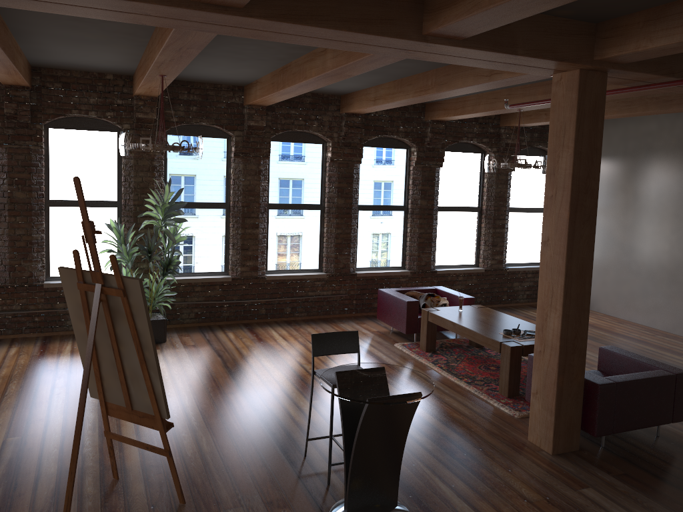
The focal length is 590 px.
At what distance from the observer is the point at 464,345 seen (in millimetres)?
7809

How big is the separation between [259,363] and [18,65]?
4.05 meters

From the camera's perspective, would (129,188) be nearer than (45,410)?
No

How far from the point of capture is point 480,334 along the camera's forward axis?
6.40 metres

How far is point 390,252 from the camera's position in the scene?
966cm

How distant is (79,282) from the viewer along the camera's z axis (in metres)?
3.63

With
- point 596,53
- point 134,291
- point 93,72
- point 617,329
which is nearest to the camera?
point 134,291

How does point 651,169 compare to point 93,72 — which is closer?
point 93,72

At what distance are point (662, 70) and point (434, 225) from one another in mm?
5326

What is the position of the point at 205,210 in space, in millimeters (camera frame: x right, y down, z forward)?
(-1937, -262, 8432)

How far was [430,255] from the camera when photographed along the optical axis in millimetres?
9763

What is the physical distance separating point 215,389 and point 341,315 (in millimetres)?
3494

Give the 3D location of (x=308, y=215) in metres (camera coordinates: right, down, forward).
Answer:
(-0.51, -0.21, 9.05)

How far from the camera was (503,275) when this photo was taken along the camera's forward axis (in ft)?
34.1

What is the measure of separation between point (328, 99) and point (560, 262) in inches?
197

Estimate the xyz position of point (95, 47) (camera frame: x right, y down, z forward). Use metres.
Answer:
(-2.47, -1.82, 5.95)

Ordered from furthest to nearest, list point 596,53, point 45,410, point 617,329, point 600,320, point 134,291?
point 600,320, point 617,329, point 45,410, point 596,53, point 134,291

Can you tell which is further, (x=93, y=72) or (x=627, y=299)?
(x=627, y=299)

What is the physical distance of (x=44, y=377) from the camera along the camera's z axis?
614cm

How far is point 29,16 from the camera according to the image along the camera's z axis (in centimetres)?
478

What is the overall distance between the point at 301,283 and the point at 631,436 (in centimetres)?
498

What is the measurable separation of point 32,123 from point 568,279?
643 centimetres

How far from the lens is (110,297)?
3.56m
